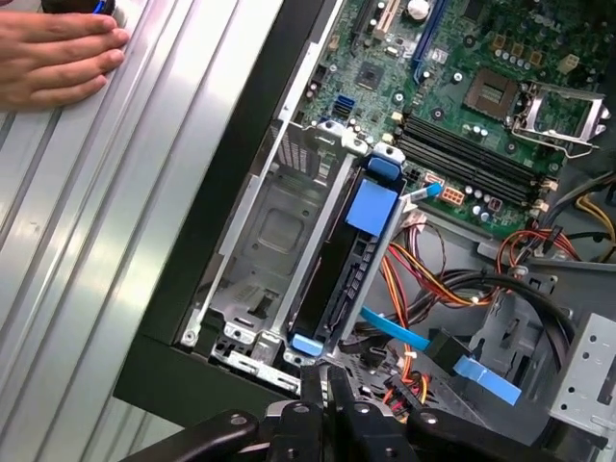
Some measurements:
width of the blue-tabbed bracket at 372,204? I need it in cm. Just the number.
2.1
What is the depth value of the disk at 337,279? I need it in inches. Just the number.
8.3
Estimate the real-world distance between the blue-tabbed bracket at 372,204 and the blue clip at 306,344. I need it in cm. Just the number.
8.3
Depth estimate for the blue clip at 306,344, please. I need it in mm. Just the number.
202
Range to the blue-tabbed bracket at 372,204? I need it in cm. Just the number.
20.8
